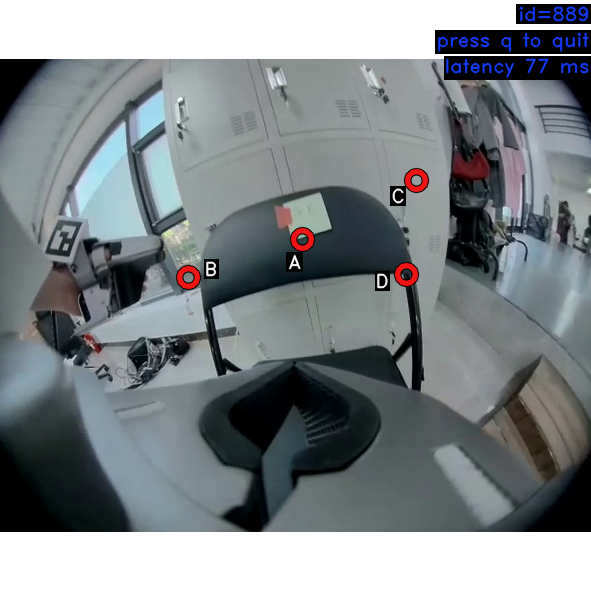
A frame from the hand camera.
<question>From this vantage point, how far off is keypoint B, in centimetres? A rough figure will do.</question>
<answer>125</answer>
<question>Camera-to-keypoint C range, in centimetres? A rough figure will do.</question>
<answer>31</answer>
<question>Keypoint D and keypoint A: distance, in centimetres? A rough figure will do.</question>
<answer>20</answer>
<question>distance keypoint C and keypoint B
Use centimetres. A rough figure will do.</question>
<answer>171</answer>
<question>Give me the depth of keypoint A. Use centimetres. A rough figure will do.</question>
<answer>26</answer>
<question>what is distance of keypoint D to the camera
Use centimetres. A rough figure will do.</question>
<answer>23</answer>
